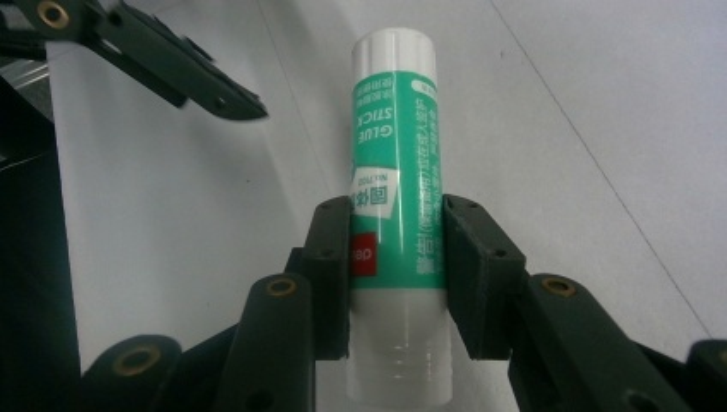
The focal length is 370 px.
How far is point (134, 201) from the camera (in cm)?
15.1
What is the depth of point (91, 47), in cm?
9.5
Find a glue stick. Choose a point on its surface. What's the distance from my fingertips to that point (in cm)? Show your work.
Where the fingertips would meet: pixel (392, 227), depth: about 11.2 cm
Glue stick: pixel (400, 354), depth: about 7.3 cm
Ahead = object depth - fingertip depth = 7.3 - 11.2 = -3.9 cm
Right of the fingertips: about -0.1 cm
Down from the fingertips: about 2.3 cm
Total distance = sqrt(ahead^2 + right^2 + down^2) = sqrt((-3.9)^2 + (-0.1)^2 + 2.3^2) = 4.5 cm
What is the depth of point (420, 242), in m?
0.08
